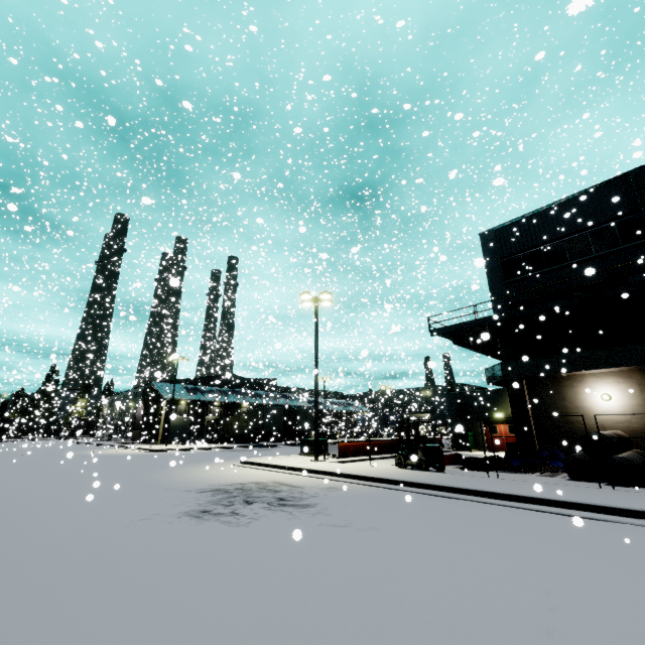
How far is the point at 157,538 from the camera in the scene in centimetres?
622

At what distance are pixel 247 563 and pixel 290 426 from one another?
123 ft

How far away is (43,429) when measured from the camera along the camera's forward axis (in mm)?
78750

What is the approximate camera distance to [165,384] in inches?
1763

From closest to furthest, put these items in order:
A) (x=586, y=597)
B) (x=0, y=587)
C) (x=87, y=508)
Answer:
1. (x=586, y=597)
2. (x=0, y=587)
3. (x=87, y=508)

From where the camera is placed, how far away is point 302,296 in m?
20.7

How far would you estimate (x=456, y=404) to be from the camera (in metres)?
29.7

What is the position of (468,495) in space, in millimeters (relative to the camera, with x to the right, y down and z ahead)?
(4378, 5196, 9695)

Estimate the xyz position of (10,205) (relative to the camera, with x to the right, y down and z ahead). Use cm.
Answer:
(-662, -249, 684)

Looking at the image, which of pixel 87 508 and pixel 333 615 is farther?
pixel 87 508

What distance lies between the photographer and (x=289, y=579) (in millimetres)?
4469

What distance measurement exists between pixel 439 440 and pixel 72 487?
25.6 meters

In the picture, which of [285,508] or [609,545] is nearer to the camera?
[609,545]

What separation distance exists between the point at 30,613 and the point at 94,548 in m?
2.24

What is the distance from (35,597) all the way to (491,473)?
15.4 metres

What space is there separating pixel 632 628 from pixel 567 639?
0.84 meters

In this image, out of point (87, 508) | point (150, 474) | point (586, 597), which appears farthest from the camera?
point (150, 474)

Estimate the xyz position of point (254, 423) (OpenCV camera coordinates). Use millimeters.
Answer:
(-8082, 12033, 38312)

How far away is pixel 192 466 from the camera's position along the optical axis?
18.8 m

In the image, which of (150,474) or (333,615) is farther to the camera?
(150,474)

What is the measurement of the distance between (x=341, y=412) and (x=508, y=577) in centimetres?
7335

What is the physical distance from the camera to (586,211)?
1873cm

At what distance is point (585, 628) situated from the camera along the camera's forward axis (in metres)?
3.37
